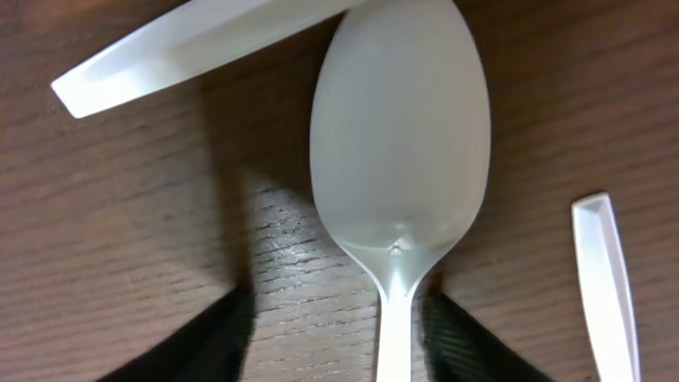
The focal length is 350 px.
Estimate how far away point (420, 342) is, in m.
0.102
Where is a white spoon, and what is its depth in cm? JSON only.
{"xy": [401, 117], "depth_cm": 6.5}
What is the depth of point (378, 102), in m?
0.065
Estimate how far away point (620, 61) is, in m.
0.066
